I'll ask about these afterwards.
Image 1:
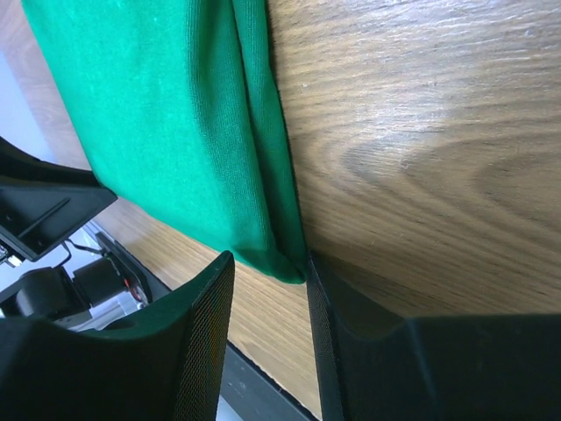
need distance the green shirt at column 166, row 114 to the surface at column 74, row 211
189 millimeters.

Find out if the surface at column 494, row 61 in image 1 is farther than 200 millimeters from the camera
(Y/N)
N.

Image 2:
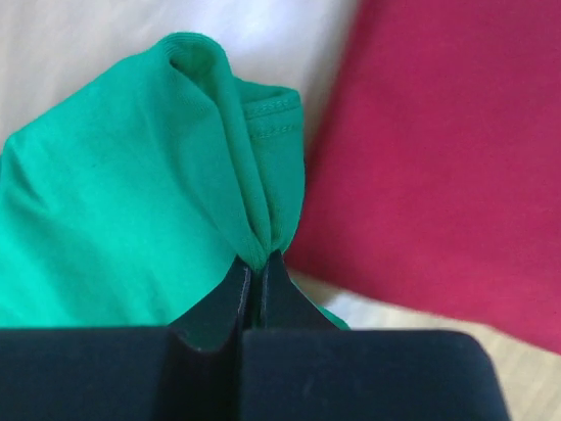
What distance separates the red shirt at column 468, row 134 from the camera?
178 millimeters.

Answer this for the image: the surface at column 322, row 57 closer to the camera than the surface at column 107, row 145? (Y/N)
N.

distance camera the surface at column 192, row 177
151 millimeters.

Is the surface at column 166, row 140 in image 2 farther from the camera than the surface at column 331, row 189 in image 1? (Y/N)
Y.

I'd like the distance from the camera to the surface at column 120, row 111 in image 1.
191 millimeters.

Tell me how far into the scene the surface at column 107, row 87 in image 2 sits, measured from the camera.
163 millimeters.

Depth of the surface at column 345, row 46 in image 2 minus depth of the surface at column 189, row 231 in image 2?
34 millimeters.

